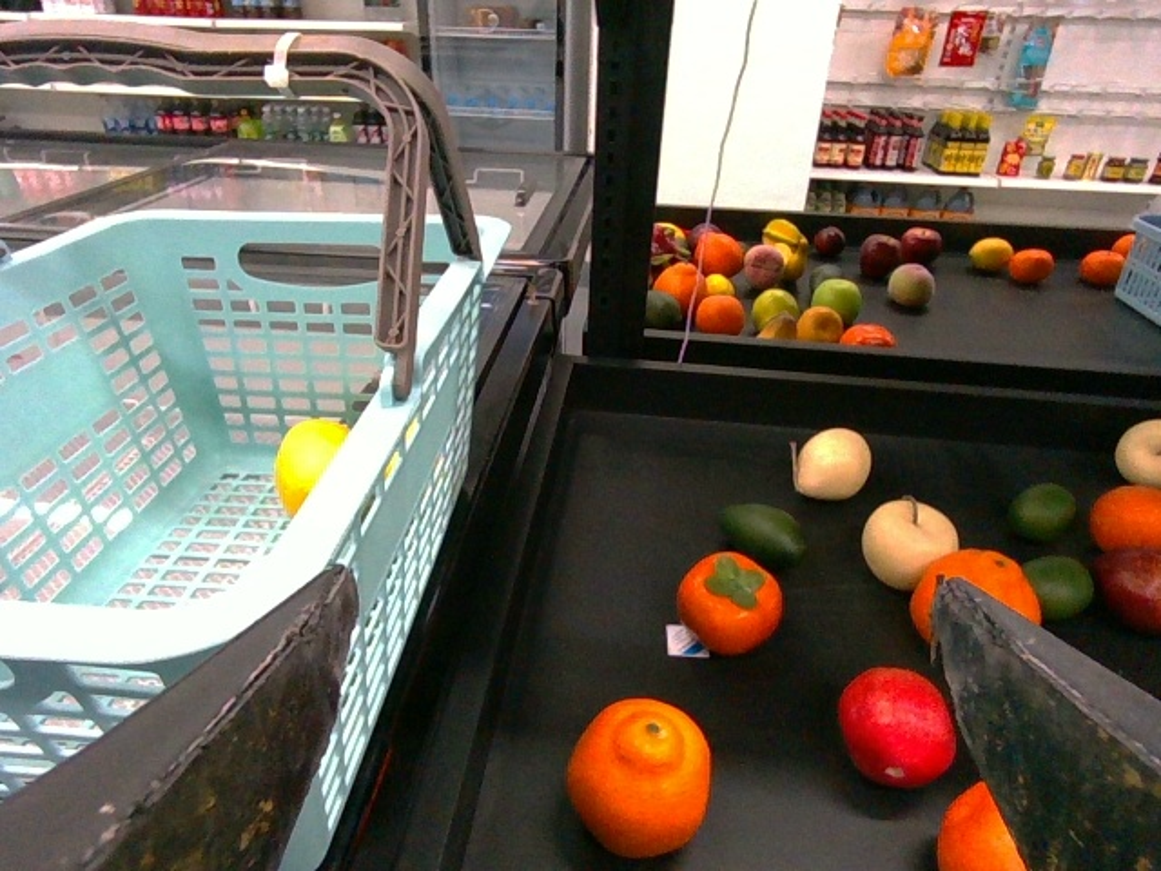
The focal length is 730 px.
Please work out how wide the persimmon near column 728, row 601 is. Answer: Approximately 85 mm
Depth to the teal basket near column 200, row 454, please. Answer: Approximately 541 mm
Tell me the distance from the viewpoint to the persimmon near column 728, row 601. Answer: Approximately 589 mm
